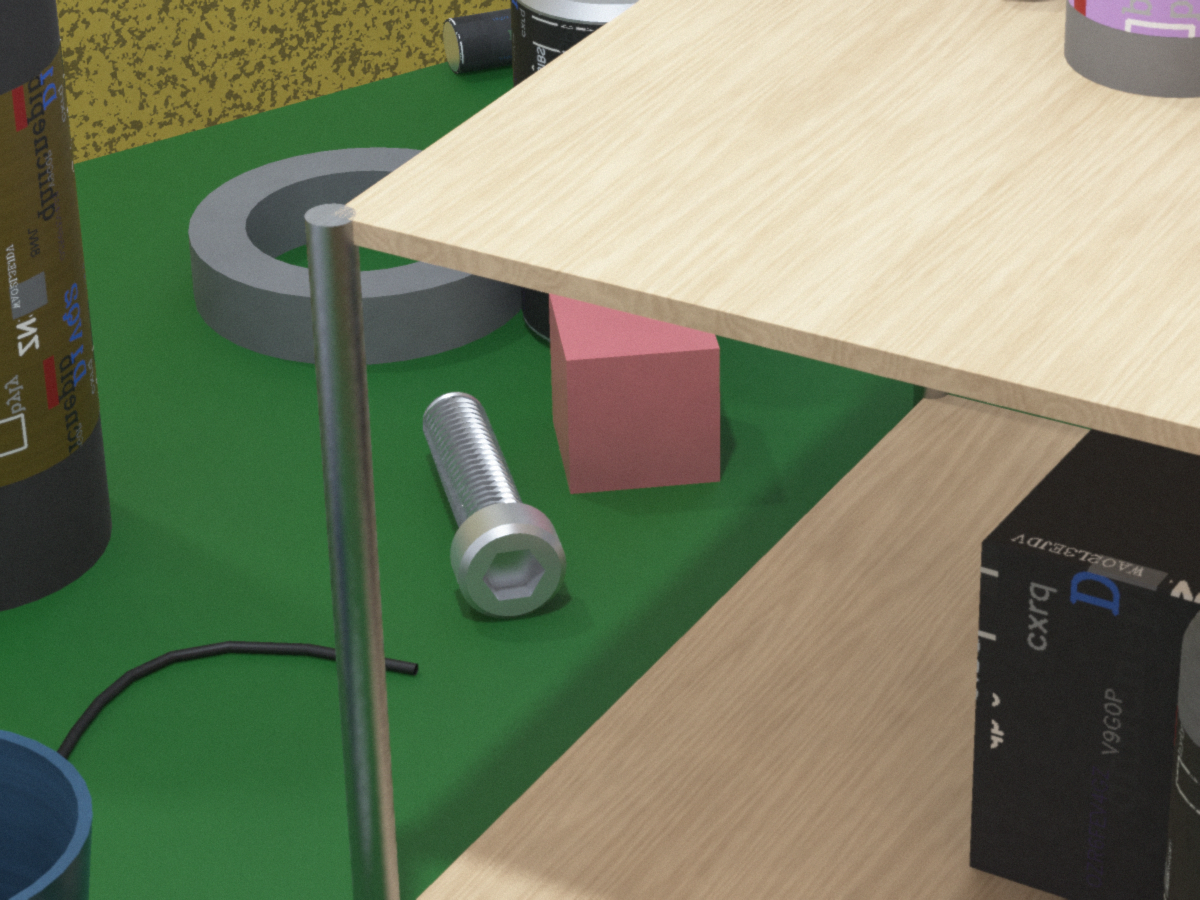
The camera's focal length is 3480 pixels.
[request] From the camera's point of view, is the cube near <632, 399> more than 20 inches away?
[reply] Yep.
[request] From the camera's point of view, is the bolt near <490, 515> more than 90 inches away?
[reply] Nope.
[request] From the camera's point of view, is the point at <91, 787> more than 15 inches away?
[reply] Yep.
